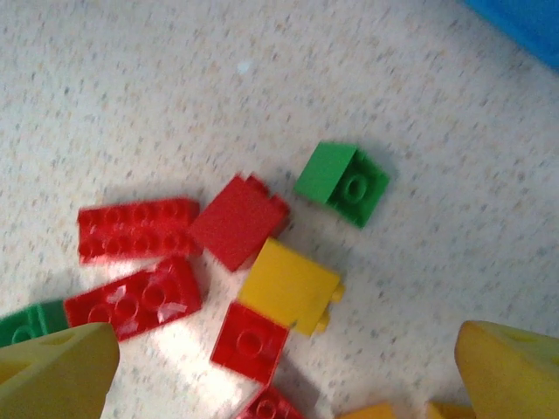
- finger alignment to the green cube: 2.9 cm right, 1.1 cm up
- the red square z distance from camera: 16.3 cm
- the red square left/right of gripper: Left
- the yellow brick distance from fingertips: 6.3 cm
